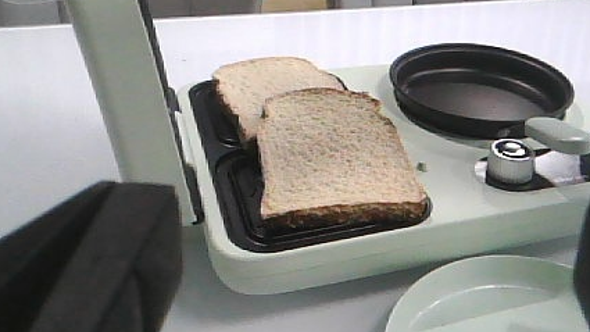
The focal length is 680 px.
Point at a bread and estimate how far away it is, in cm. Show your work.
Location: (338, 168)
Edge pixels: (261, 161), (405, 153)
Span in pixels = sqrt((405 - 261)^2 + (161 - 153)^2) = 144 px
Actual span: about 10.1 cm
Depth = focal length * actual span / span in pixels = 680 * 10.1 / 144 = 47.7 cm
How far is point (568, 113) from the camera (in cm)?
60.3
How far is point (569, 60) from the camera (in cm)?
87.9
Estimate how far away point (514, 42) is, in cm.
92.1
